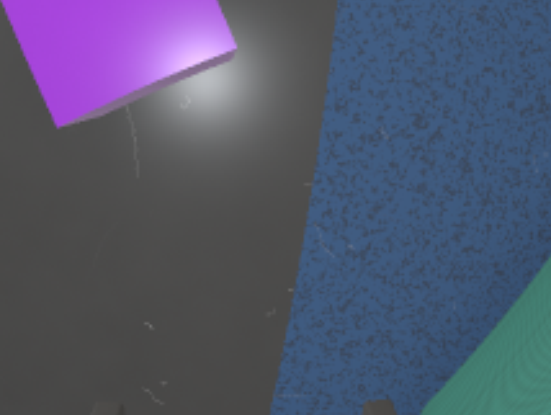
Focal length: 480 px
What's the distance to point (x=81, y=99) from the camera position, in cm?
12 centimeters
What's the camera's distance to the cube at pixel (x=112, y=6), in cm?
11 centimeters
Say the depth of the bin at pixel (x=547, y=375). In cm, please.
17 centimeters
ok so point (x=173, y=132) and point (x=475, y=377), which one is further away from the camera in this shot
point (x=475, y=377)
